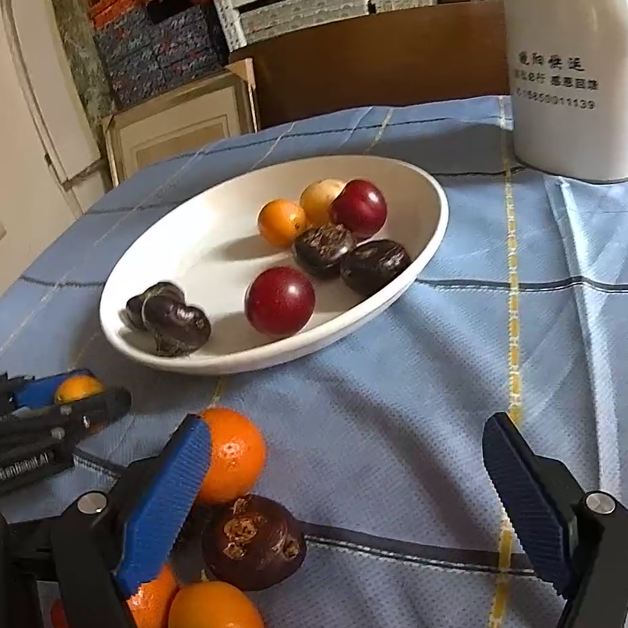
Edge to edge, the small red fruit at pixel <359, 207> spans 1.5 in.
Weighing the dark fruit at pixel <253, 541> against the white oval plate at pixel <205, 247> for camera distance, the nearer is the dark fruit.
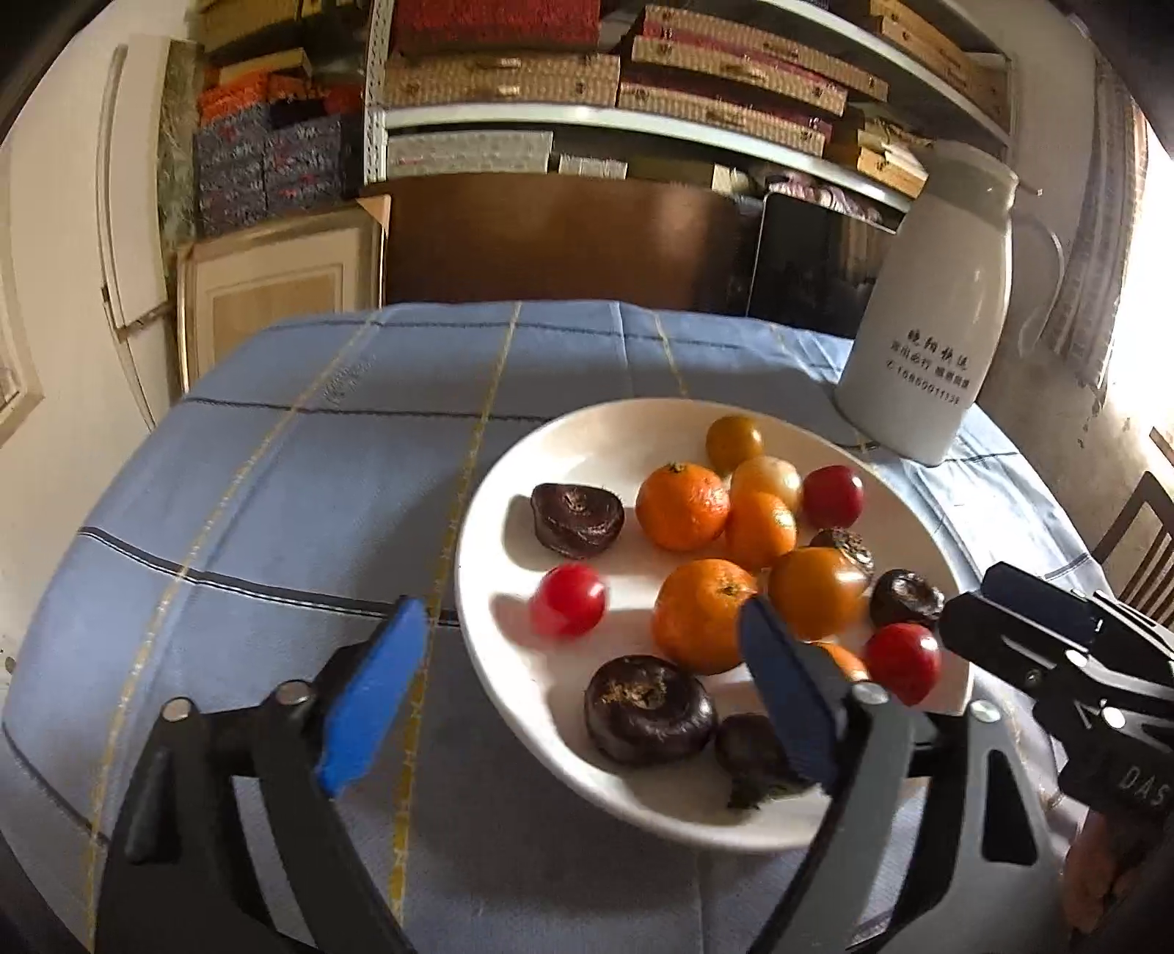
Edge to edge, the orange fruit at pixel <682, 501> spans 1.7 in.
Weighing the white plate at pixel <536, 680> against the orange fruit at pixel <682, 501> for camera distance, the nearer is the white plate.
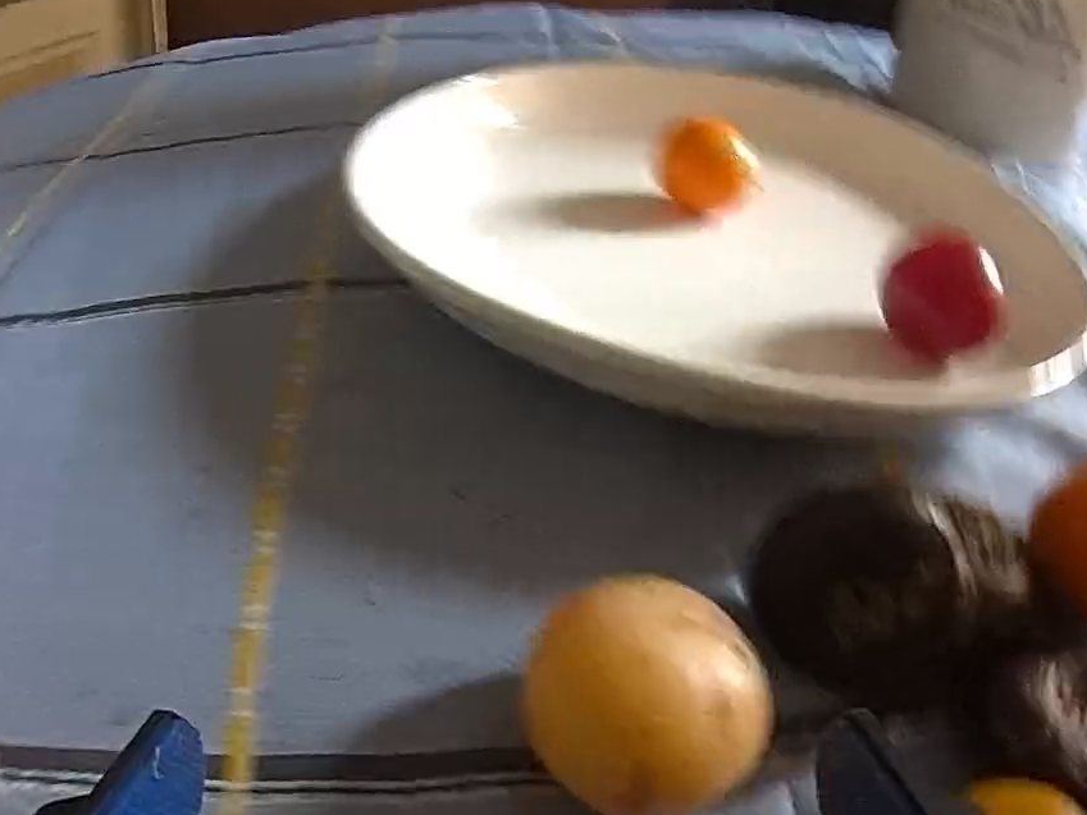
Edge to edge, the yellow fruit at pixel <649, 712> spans 1.5 in.
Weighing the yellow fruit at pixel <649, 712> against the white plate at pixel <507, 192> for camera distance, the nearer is the yellow fruit.
